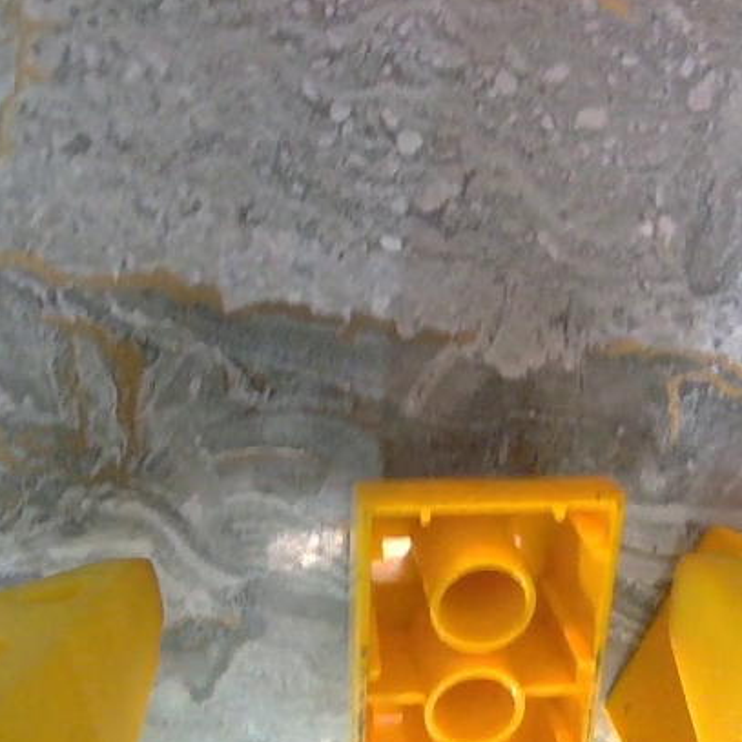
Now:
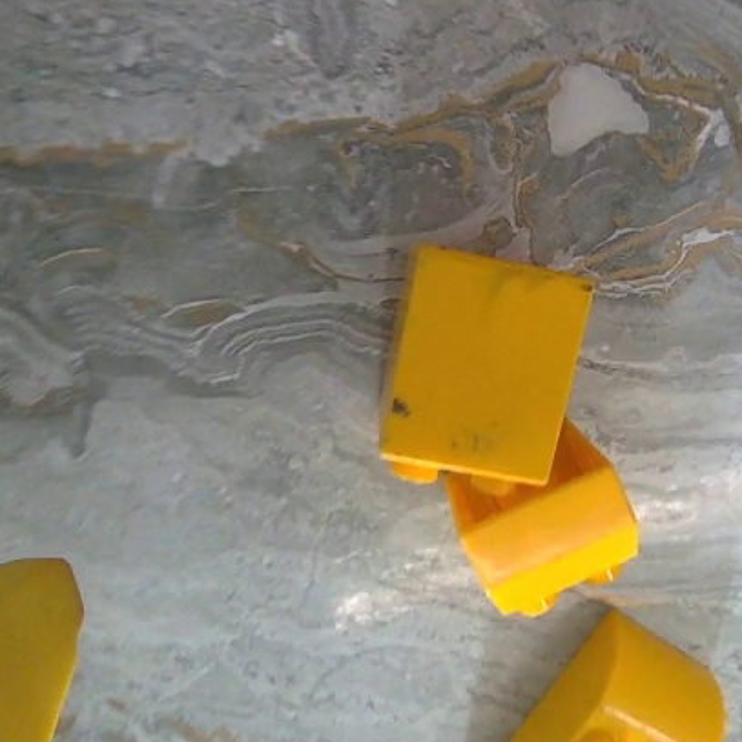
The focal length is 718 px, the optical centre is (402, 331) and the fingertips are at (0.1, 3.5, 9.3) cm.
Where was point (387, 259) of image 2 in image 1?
[681, 533]
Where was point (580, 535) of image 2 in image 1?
out of view
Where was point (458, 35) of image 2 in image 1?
out of view
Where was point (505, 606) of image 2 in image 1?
out of view
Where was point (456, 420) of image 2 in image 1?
out of view
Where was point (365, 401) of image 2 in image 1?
[596, 691]
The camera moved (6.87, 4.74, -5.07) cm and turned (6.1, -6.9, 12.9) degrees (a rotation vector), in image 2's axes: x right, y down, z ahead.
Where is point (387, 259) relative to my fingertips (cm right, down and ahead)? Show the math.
In image 1: (681, 533)
Lens distortion: small
With the camera's turn undone = (681, 533) rotated by (-6.1, 6.9, -12.9) degrees = (849, 548)
Shift in x = 849 - 387 = 462 px
Pixels from centre = 849 - 402 = 447 px
Depth = (focal length · move right - pixels from centre · move ahead) / shift = (718 · 6.87 - 447 · (-5.07)) / 462 = (4932.66 - (-2266.29)) / 462 = 7198.95 / 462 = 15.6 cm
Right of the camera = (x - centre x) · depth / focal length = (387 - 402) · 15.6 / 718 = -0.3 cm
Down from the camera = (y - centre y) · depth / focal length = (259 - 331) · 15.6 / 718 = -1.6 cm
From the fingertips = (right, down, depth) - fingertips = (-0.3, -1.6, 15.6) - (0.1, 3.5, 9.3) = (-0.4, -5.1, 6.3) cm
Is that point where the fingertips would close? no
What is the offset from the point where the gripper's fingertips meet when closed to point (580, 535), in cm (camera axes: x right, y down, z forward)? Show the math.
In image 1: out of view, so can't triangulate
Estimated depth ≈ 13.2 cm
Right of the camera = (x - centre x) · depth / focal length = (580 - 402) · 13.2 / 718 = 3.3 cm
Down from the camera = (y - centre y) · depth / focal length = (535 - 331) · 13.2 / 718 = 3.8 cm
From the fingertips = (right, down, depth) - fingertips = (3.3, 3.8, 13.2) - (0.1, 3.5, 9.3) = (3.2, 0.3, 3.9) cm
Is that point where the fingertips would close? no
